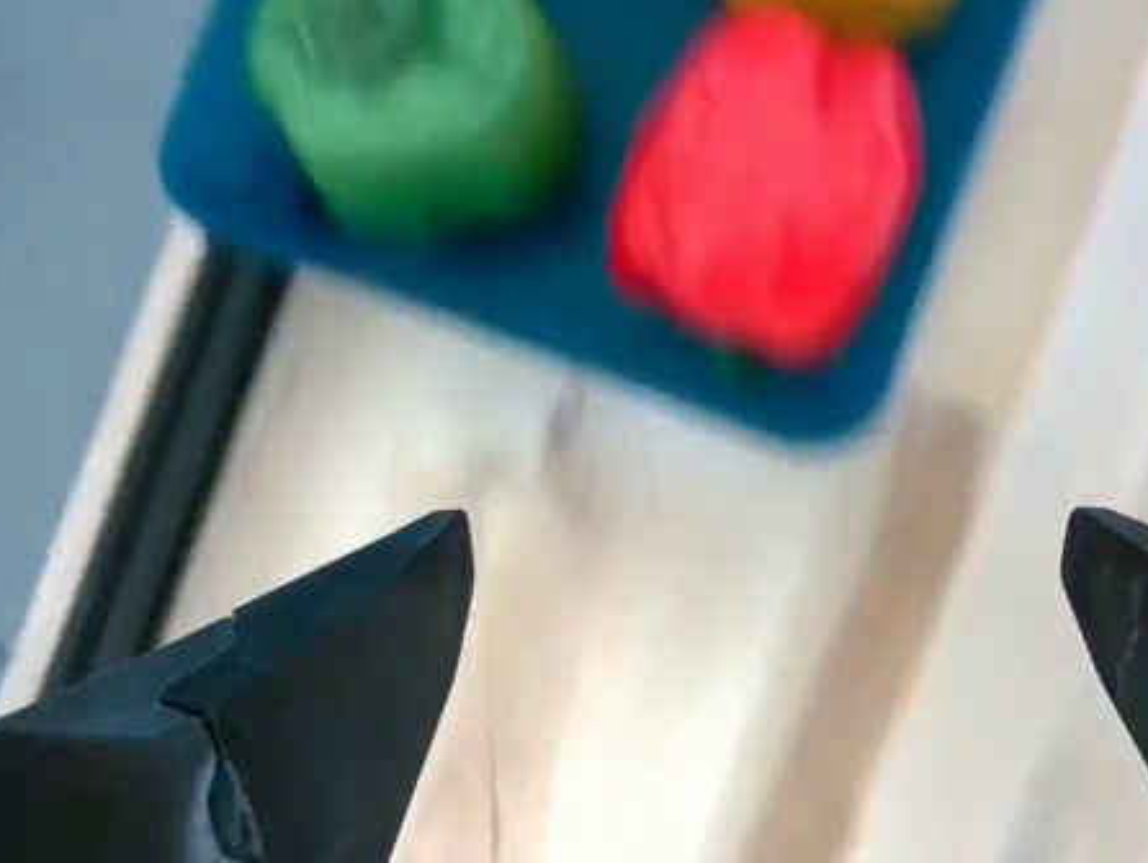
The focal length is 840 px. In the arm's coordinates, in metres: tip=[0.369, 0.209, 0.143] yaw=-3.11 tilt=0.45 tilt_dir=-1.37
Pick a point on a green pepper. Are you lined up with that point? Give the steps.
Green pepper: pixel (407, 75)
Going straight down, the gripper lands at: (767, 518)
Error right in the image ≈ -0.078 m
Error up in the image ≈ 0.099 m
Image right, in the arm's axes = (cos(yaw), sin(yaw)) = (cos(-3.11), sin(-3.11)) = (-1.000, -0.032)
Image up, in the arm's axes = (-sin(yaw), cos(yaw)) = (0.032, -1.000)
Move = error right × image right + error up × image up = -0.078 × (-1.000, -0.032) + 0.099 × (0.032, -1.000) = (0.081, -0.097) m
Goal = tip + move = (0.369, 0.209) + (0.081, -0.097) = (0.450, 0.112) m
Distance to move = √(0.081² + (-0.097)²) = 0.126 m
Lined up (within 0.02 m)? 0.126 ≥ 0.02, so no
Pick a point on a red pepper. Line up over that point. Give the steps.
Red pepper: pixel (768, 173)
Going straight down, the gripper lands at: (767, 518)
Error right in the image ≈ 0.001 m
Error up in the image ≈ 0.078 m
Image right, in the arm's axes = (cos(yaw), sin(yaw)) = (cos(-3.11), sin(-3.11)) = (-1.000, -0.032)
Image up, in the arm's axes = (-sin(yaw), cos(yaw)) = (0.032, -1.000)
Move = error right × image right + error up × image up = 0.001 × (-1.000, -0.032) + 0.078 × (0.032, -1.000) = (0.001, -0.078) m
Goal = tip + move = (0.369, 0.209) + (0.001, -0.078) = (0.370, 0.131) m
Distance to move = √(0.001² + (-0.078)²) = 0.078 m
Lined up to begin with (within 0.02 m)? 0.078 ≥ 0.02, so no
